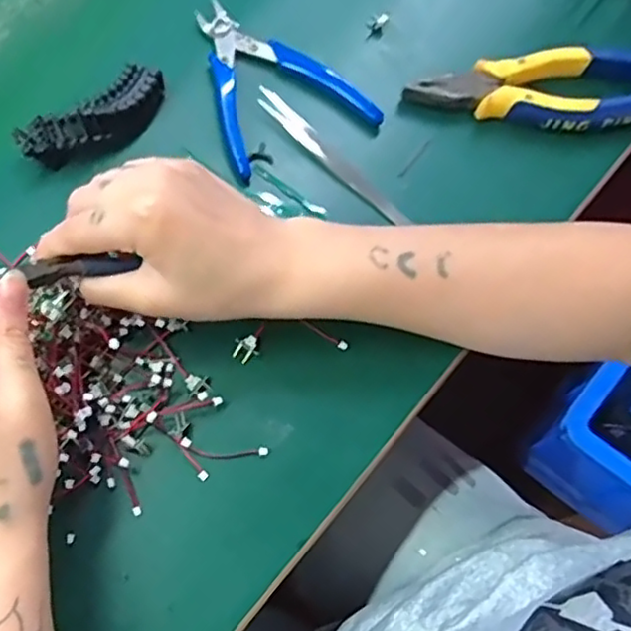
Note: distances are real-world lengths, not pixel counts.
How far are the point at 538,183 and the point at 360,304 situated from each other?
0.194 metres

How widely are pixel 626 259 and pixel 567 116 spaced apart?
0.435 feet

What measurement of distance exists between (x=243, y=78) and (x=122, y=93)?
0.081 m

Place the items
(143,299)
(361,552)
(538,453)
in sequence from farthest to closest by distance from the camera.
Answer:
(538,453) > (361,552) > (143,299)

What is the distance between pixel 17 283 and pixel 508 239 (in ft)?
0.813

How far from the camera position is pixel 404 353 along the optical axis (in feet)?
1.267

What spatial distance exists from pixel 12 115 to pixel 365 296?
0.745m

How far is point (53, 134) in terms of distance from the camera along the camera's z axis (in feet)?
1.274

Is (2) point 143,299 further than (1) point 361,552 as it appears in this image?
No

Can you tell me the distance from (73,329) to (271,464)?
0.438 ft

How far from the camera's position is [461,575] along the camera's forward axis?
0.437m

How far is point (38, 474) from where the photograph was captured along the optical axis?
0.882ft

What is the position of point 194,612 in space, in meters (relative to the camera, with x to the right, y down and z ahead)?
(-0.066, 0.161, 0.327)

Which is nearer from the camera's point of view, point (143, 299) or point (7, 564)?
point (7, 564)

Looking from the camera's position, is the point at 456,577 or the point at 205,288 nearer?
the point at 205,288

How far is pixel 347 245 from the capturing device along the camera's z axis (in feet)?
1.133

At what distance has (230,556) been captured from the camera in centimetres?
34.1

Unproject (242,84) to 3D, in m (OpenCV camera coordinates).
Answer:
(-0.050, -0.145, 0.438)

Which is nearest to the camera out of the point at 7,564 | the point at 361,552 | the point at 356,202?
the point at 7,564

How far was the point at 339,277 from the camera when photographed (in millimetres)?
340

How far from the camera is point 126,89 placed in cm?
40.4

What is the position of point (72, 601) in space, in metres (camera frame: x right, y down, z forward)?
(-0.129, 0.151, 0.310)

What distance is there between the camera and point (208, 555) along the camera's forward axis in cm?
33.8
